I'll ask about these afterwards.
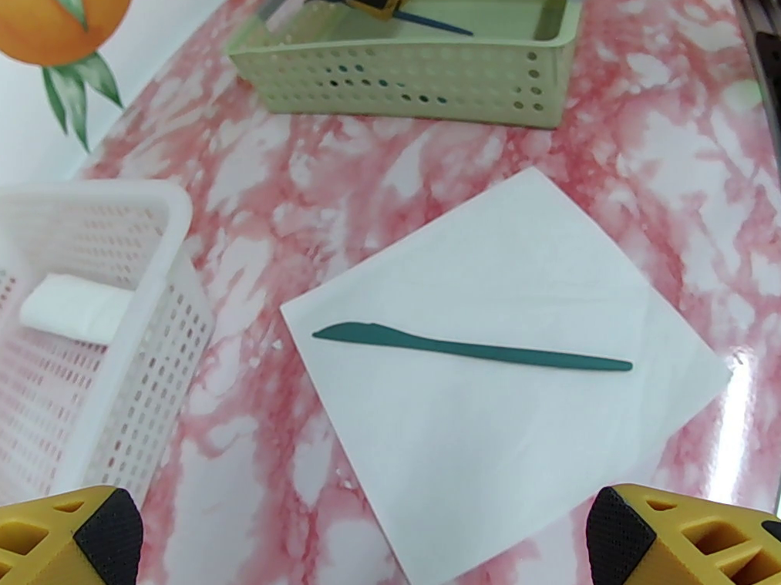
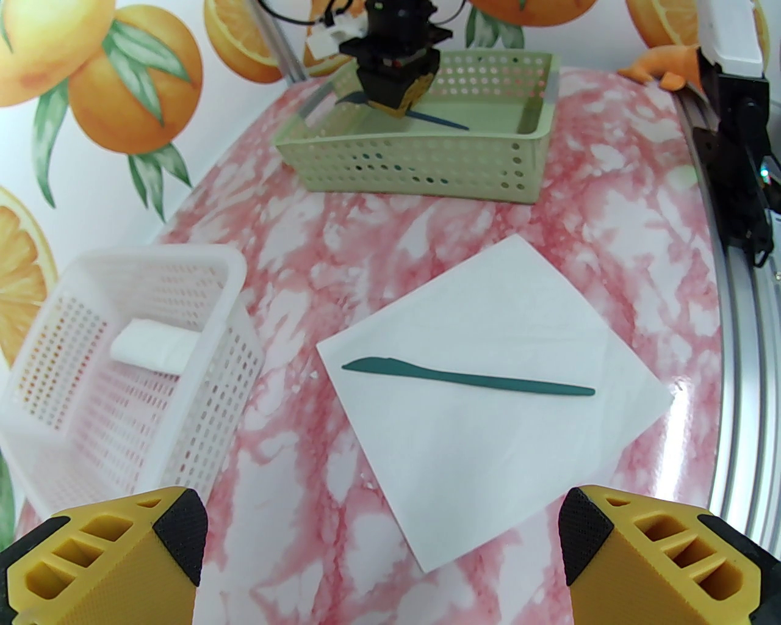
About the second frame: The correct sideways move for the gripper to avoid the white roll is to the right.
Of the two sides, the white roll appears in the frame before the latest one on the left.
